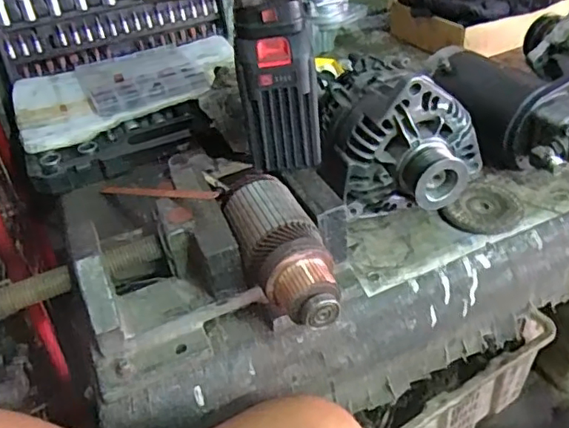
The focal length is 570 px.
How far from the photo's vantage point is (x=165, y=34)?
98.8 centimetres

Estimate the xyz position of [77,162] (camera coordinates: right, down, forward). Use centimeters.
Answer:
(-26.9, -6.9, 73.9)

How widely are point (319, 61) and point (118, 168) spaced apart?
0.392 metres

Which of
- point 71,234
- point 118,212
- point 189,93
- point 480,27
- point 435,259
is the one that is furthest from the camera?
point 480,27

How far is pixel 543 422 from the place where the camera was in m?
1.073

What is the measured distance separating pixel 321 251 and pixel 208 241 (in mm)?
102

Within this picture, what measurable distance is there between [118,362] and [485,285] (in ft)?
1.262

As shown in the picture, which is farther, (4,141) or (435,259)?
(4,141)

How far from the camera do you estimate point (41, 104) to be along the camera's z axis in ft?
2.724

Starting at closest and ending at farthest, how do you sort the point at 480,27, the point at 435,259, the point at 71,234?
the point at 71,234 < the point at 435,259 < the point at 480,27

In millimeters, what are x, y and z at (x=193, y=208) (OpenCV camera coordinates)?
(-87, -7, 548)

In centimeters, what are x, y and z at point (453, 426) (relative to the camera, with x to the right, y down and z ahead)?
(25.0, 30.9, 87.7)

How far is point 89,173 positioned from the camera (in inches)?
29.14

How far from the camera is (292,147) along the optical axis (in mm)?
575

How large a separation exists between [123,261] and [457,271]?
34.1cm

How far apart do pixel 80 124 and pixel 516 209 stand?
1.891 ft

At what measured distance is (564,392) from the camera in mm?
1078

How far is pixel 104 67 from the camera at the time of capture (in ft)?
3.023

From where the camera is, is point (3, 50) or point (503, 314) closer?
point (503, 314)

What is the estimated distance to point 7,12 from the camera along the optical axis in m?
0.858

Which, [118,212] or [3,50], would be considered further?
[3,50]

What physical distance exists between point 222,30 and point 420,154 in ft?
1.885

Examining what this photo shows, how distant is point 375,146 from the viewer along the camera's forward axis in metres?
0.588
